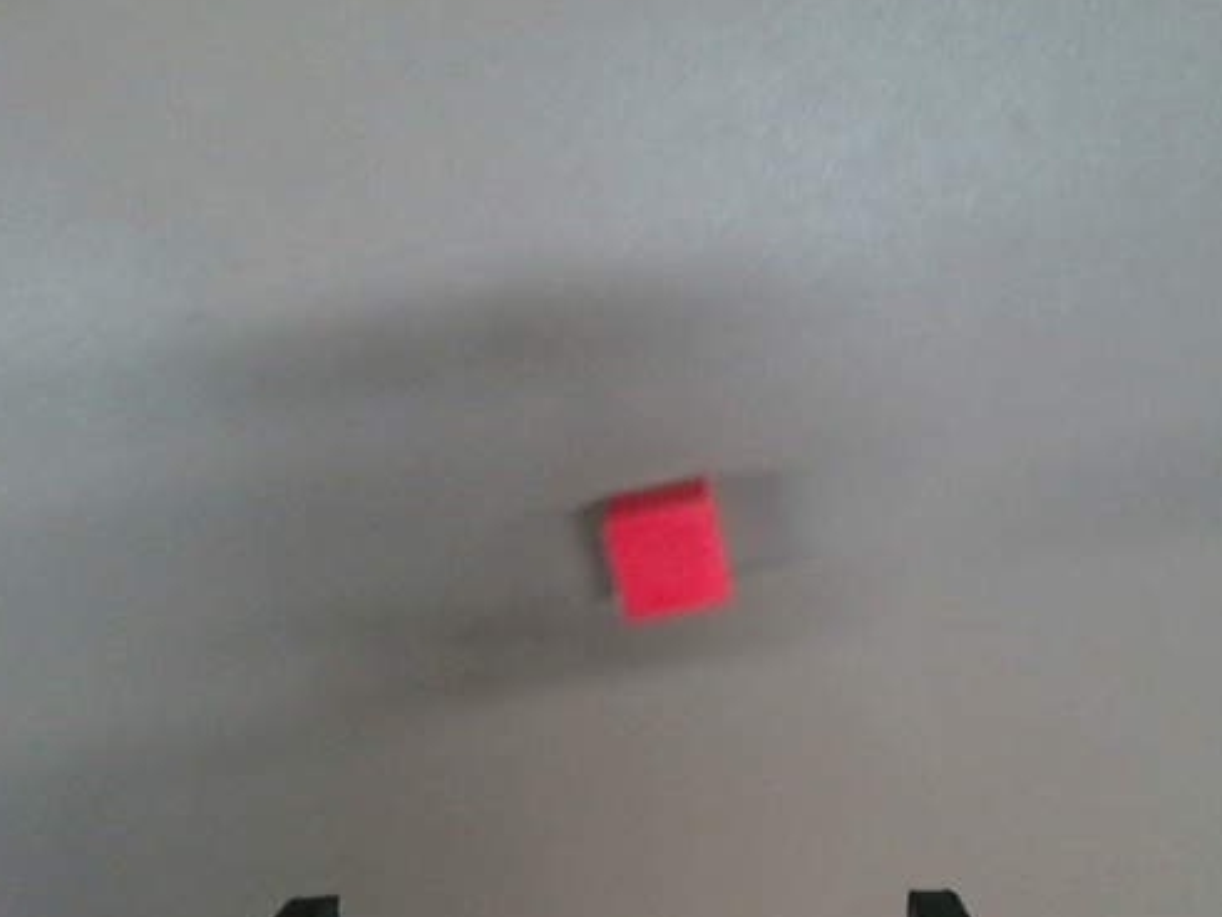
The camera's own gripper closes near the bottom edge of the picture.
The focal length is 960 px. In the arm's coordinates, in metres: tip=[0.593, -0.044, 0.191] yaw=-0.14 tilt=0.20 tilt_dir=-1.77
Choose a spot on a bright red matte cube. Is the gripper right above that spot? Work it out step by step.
Bright red matte cube: pixel (659, 533)
Spot straight below the gripper: (656, 588)
Gap right in the picture ~ 0.001 m
Gap up in the picture ~ 0.018 m
Picture right, in the arm's axes = (cos(yaw), sin(yaw)) = (cos(-0.14), sin(-0.14)) = (0.990, -0.140)
Picture up, in the arm's axes = (-sin(yaw), cos(yaw)) = (0.140, 0.990)
Move = gap right * picture right + gap up * picture up = 0.001 * (0.990, -0.140) + 0.018 * (0.140, 0.990) = (0.004, 0.018) m
New position = tip + move = (0.593, -0.044) + (0.004, 0.018) = (0.597, -0.026) m
Distance to move = sqrt(0.004**2 + 0.018**2) = 0.018 m
Lined up (within 0.02 m)? 0.018 < 0.02, so yes
